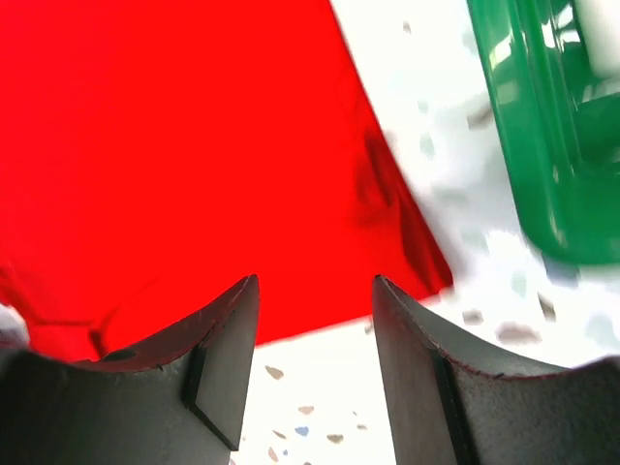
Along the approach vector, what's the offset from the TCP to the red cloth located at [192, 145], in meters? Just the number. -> 0.132
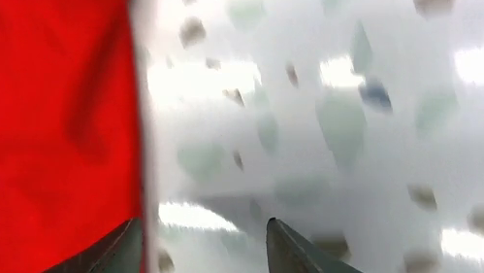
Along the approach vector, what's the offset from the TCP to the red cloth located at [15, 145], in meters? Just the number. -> 0.057
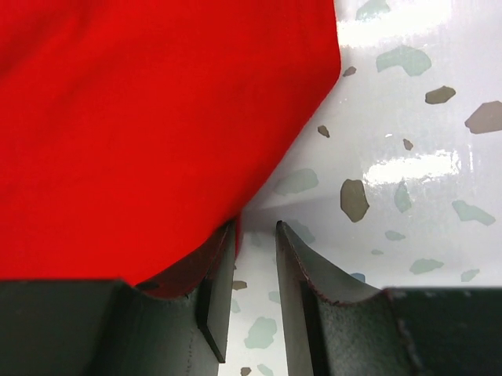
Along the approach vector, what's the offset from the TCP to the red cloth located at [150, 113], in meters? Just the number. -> 0.039
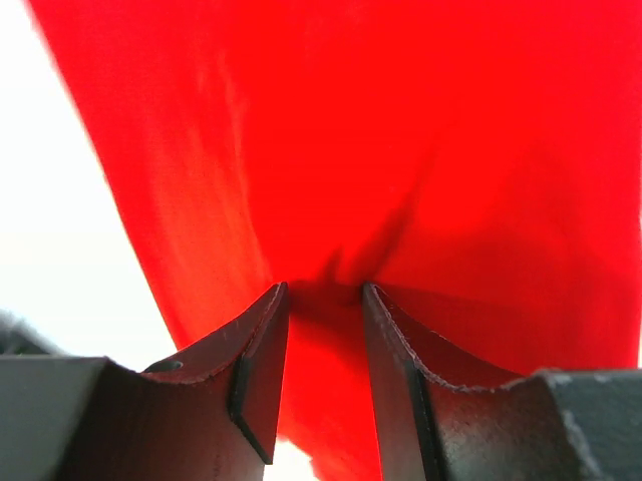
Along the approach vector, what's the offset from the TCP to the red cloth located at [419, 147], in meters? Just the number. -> 0.020
